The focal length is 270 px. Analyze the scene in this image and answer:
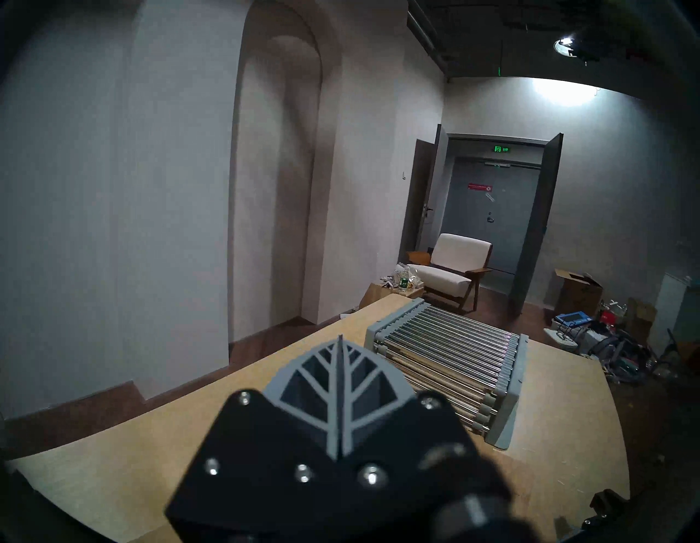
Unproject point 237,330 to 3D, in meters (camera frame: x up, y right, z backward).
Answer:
(-0.412, -0.723, -1.772)

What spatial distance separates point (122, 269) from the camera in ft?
3.25

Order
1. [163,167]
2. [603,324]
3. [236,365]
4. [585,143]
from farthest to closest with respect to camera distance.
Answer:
[585,143] > [603,324] > [236,365] > [163,167]

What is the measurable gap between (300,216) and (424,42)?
287.5 centimetres

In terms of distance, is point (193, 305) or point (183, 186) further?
point (193, 305)

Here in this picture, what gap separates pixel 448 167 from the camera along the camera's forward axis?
223.67 inches

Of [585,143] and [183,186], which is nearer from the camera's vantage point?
[183,186]

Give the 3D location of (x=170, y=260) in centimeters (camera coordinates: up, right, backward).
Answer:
(3.9, -78.5, -114.3)

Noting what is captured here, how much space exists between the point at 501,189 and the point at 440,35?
330.7cm

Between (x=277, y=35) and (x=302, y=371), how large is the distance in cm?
202.6

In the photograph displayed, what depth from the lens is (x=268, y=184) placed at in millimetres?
1685

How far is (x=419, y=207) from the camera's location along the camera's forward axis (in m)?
3.92

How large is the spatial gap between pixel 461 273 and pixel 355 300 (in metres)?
1.19

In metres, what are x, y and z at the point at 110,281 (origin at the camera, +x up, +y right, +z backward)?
(-0.054, -1.066, -1.075)

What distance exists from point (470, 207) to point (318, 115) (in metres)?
4.73

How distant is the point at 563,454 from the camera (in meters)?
0.29

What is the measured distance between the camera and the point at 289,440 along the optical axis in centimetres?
6.1

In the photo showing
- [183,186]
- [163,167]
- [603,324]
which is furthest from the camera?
[603,324]

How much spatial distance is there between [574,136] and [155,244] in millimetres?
4395

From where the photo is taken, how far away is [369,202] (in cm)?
238.6

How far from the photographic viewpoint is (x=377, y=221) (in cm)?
256.5

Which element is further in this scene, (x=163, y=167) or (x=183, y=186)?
(x=183, y=186)

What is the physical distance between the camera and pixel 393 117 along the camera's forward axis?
92.72 inches
